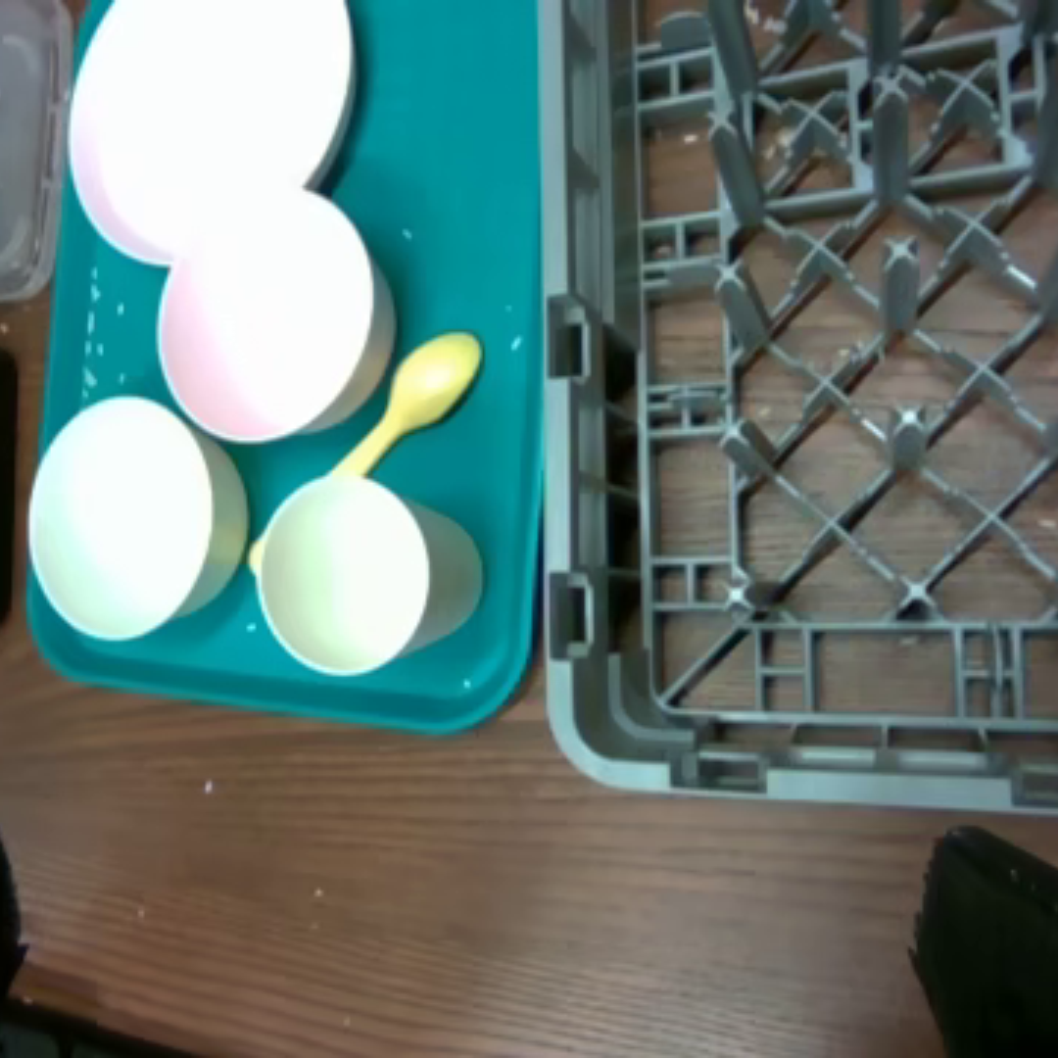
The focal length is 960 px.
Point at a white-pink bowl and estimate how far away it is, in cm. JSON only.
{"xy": [274, 304], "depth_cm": 48.1}
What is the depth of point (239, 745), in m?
0.490
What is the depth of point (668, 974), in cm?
39.5
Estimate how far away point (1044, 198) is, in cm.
35.6
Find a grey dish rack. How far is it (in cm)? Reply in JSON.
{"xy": [980, 386], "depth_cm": 35.2}
